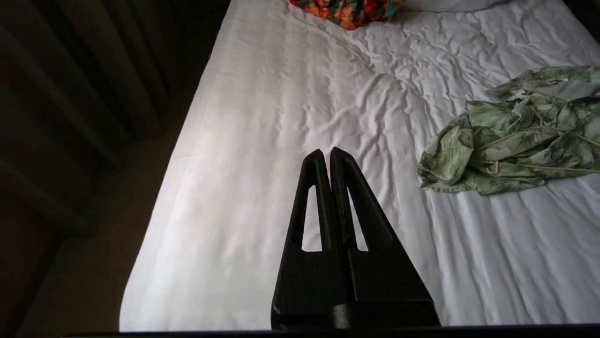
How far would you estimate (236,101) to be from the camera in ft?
2.484

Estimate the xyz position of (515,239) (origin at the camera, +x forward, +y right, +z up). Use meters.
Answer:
(0.554, 0.398, -0.123)

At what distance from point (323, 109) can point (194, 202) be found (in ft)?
1.228

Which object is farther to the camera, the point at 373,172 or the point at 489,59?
the point at 489,59

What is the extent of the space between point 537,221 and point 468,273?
191 millimetres

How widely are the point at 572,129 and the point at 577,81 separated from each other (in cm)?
20.4

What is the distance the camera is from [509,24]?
95.9 centimetres

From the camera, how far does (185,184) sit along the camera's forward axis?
618mm

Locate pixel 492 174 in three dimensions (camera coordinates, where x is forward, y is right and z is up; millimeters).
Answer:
(612, 392, -3)

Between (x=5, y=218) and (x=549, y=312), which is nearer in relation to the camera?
(x=549, y=312)

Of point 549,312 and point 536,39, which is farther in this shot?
point 536,39

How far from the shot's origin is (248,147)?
2.217 feet

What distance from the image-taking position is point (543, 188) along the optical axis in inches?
24.18

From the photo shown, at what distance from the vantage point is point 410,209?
59.1cm

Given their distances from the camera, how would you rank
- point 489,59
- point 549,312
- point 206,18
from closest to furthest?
point 549,312
point 489,59
point 206,18

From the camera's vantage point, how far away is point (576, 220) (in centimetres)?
57.0

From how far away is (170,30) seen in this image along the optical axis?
1.678 metres

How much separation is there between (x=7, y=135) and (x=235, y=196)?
0.984m

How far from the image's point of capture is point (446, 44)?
2.985ft

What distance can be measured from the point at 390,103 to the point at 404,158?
173 millimetres

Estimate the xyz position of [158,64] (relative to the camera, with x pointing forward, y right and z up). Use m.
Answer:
(1.466, -0.696, 0.530)

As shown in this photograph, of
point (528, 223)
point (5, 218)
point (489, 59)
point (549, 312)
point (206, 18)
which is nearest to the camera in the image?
point (549, 312)

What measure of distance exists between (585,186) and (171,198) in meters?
0.840
